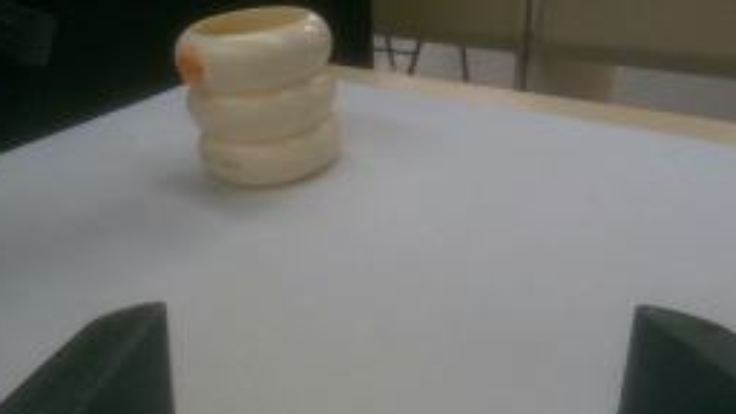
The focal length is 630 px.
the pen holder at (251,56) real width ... 9.4cm
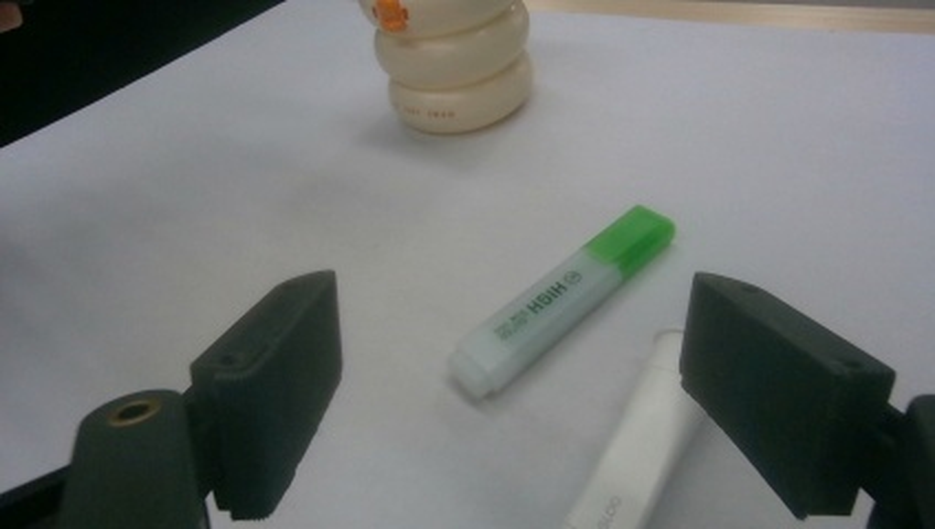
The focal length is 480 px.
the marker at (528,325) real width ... 2.3cm
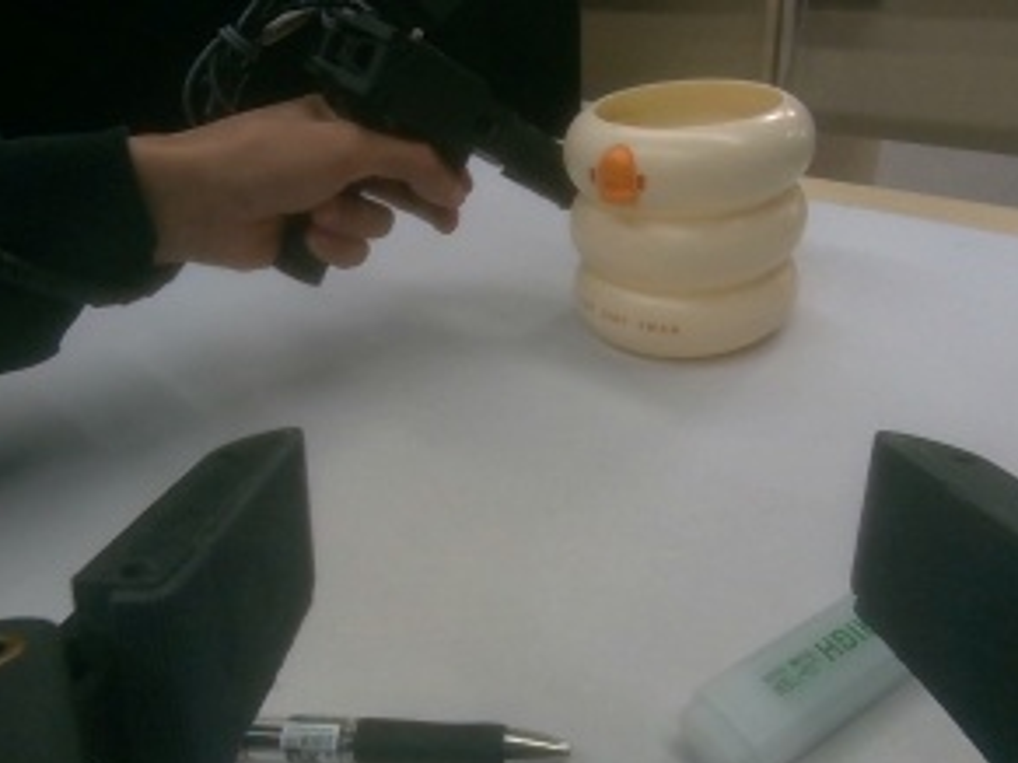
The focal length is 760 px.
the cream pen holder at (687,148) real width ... 9.7cm
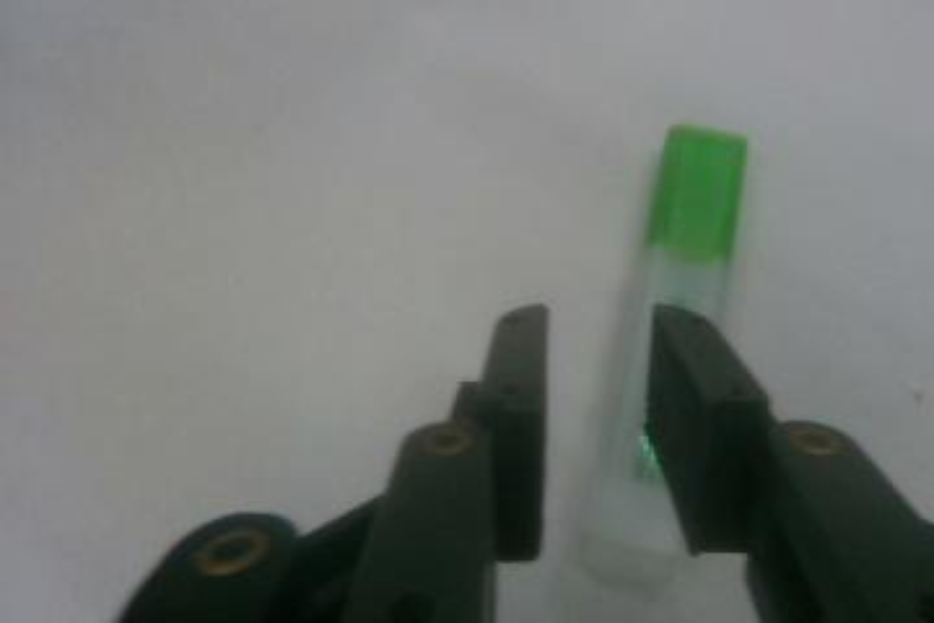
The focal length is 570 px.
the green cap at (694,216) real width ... 2.2cm
